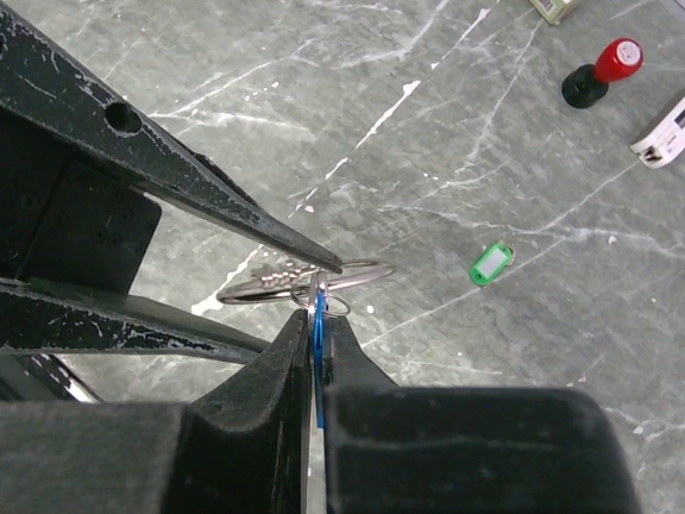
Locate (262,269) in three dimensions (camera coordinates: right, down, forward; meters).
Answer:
(-0.075, 0.012, 0.438)

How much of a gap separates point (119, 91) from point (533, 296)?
45.1cm

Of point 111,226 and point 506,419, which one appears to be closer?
point 506,419

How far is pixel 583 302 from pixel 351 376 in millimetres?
454

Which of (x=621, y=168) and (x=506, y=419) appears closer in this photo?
(x=506, y=419)

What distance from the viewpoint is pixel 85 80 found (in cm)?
12.0

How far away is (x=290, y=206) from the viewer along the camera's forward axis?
0.450 metres

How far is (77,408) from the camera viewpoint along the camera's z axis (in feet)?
0.113

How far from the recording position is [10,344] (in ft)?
0.390

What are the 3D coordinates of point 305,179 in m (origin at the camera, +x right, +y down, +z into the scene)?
(-0.036, -0.075, 0.455)

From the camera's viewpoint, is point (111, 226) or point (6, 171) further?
point (111, 226)

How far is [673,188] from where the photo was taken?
0.501 m

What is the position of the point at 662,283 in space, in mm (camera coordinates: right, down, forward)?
(336, 28, 487)

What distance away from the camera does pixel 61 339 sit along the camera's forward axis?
12.6 cm

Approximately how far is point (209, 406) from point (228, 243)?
1.232 feet

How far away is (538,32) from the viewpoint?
504 millimetres

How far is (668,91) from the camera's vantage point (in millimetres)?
515

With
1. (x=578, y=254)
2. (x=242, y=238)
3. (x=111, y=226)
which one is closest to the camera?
(x=111, y=226)

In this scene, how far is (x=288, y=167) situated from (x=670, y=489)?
49.8cm

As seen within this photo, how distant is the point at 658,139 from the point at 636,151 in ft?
0.075

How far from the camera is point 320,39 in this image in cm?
47.4

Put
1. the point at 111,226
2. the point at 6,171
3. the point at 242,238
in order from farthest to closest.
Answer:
the point at 242,238 → the point at 111,226 → the point at 6,171

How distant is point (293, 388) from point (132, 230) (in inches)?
4.66
